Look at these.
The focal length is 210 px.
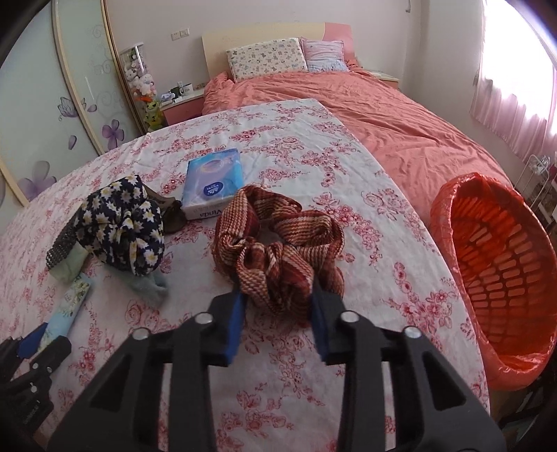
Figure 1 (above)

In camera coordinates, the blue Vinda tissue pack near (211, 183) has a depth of 171 mm.
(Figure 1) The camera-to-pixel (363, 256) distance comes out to 139 mm.
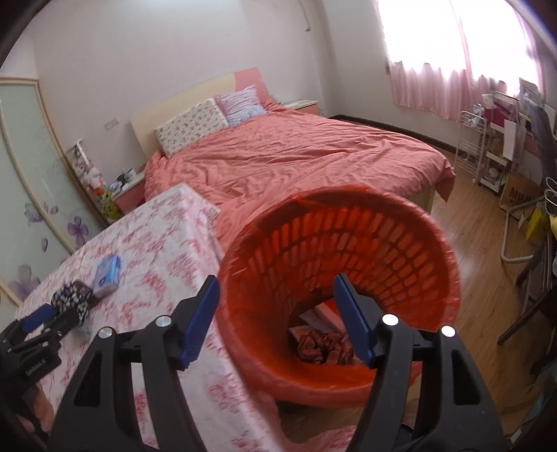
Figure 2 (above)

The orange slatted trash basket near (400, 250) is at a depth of 281 mm.
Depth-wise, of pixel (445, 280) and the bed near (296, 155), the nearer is pixel (445, 280).
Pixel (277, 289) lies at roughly 356 mm from the camera.
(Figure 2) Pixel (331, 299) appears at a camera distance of 426 mm.
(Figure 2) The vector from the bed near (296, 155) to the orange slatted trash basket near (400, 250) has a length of 858 mm.
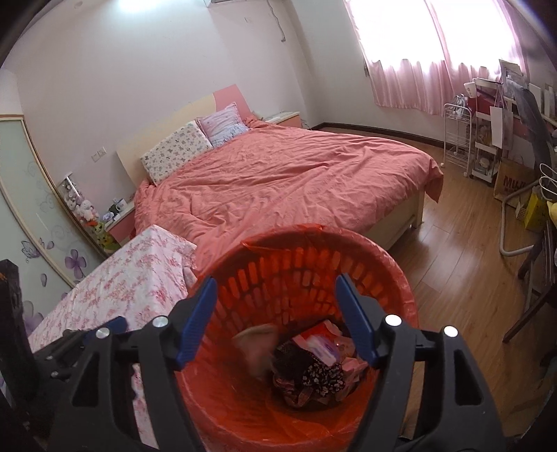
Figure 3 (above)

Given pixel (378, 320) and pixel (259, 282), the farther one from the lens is pixel (259, 282).
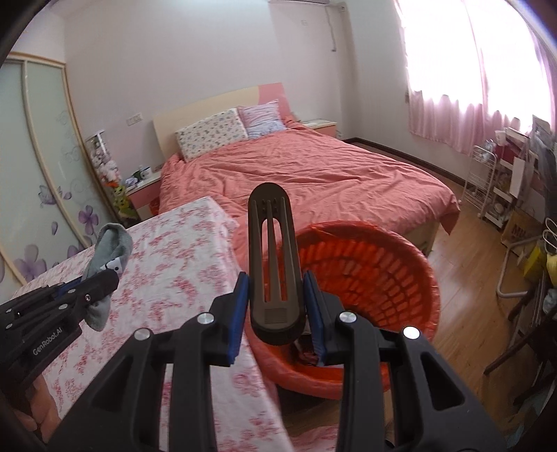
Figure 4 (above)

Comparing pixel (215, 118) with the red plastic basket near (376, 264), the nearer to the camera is the red plastic basket near (376, 264).
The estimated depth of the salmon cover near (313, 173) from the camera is 1133 mm.
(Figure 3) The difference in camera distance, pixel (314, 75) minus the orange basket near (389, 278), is 2196 mm.
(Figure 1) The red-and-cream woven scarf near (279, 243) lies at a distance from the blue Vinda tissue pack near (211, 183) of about 92 mm.
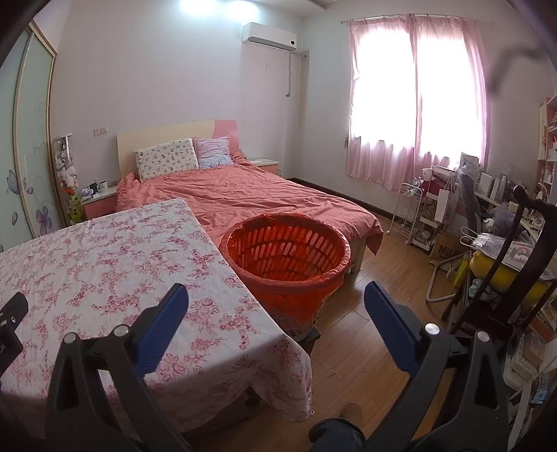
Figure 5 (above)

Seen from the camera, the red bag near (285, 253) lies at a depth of 614 mm.
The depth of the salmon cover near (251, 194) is 1532 mm.
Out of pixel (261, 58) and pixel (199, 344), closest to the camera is pixel (199, 344).
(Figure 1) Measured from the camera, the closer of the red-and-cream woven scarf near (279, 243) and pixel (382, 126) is the red-and-cream woven scarf near (279, 243).
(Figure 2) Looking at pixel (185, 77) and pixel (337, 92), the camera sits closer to pixel (185, 77).
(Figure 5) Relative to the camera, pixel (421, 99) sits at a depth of 1574 mm.
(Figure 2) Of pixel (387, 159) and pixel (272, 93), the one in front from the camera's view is pixel (387, 159).
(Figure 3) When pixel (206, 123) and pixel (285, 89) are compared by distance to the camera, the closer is pixel (206, 123).
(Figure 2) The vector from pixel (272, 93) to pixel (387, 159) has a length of 2044 mm.
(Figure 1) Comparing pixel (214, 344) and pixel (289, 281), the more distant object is pixel (289, 281).
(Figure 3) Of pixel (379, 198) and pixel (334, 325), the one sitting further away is pixel (379, 198).
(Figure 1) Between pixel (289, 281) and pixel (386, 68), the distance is 3002 mm.
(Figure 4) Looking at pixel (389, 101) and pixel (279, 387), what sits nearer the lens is pixel (279, 387).
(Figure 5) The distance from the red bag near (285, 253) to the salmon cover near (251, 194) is 992 mm.
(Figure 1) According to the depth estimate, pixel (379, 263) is 134 mm from the camera.
